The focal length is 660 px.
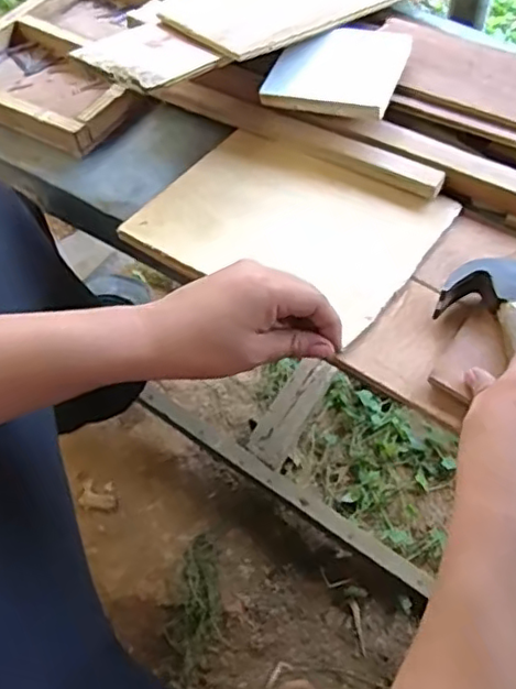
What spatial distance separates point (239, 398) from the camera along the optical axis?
117.6 centimetres

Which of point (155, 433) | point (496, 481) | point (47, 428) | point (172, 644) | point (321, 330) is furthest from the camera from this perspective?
point (155, 433)

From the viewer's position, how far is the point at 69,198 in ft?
2.364

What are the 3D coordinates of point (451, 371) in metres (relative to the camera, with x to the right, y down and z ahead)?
(0.157, 0.022, 0.527)

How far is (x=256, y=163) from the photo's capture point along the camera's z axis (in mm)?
689

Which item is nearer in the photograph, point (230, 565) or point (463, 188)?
point (463, 188)

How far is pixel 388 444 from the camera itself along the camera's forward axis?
111.1 cm

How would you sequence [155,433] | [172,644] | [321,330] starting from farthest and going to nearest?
1. [155,433]
2. [172,644]
3. [321,330]

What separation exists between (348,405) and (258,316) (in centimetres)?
72.0

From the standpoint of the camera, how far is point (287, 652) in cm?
98.9

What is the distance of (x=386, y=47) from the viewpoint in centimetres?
67.6

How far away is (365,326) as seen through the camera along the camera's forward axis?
568mm

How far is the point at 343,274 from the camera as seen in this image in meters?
0.599

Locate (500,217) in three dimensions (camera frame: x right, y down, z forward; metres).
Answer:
(0.247, -0.130, 0.653)

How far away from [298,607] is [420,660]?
0.671 meters

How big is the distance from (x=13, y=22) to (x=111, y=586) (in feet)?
2.587

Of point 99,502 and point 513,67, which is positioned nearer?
point 513,67

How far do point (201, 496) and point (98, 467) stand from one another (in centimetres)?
17.7

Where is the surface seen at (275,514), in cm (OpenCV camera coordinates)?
(3.0, 26.8, 107.4)

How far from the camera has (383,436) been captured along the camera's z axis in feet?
3.669

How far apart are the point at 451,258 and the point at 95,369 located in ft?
1.142

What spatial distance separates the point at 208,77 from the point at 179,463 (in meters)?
0.642

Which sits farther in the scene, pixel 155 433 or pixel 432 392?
pixel 155 433
